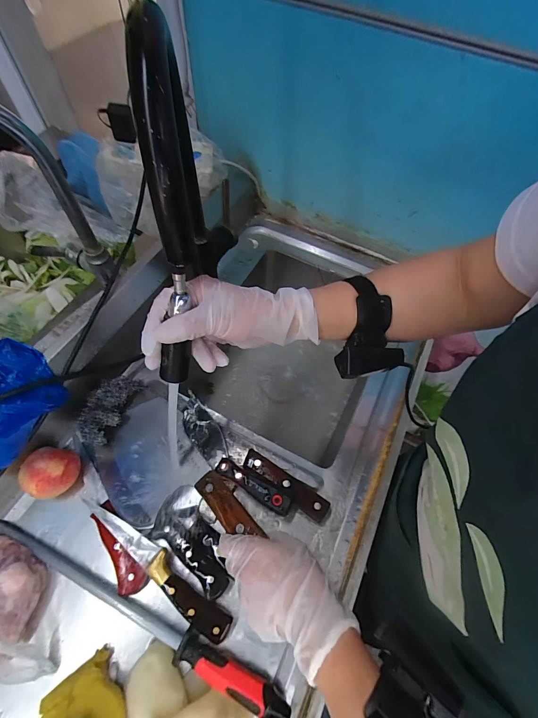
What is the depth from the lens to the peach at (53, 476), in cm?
44.8
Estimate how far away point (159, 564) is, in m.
0.400
